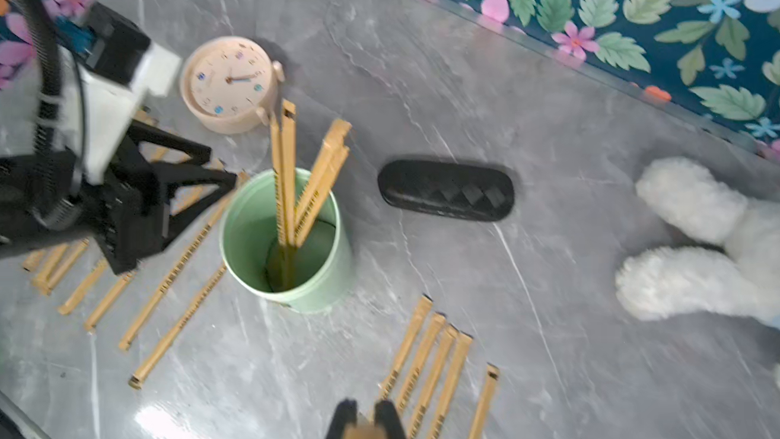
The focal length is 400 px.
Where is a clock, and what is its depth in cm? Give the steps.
Pixel: (231, 76)
Edge pixels: (215, 131), (244, 38)
Size in the image = √((244 − 215)² + (131 − 38)²) = 97 px
Real size ≈ 13.5 cm
Depth = focal length × real size / size in the image = 400 × 13.5 / 97 = 55.7 cm
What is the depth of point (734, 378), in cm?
42.7
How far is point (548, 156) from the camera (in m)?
0.522
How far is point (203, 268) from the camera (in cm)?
49.4
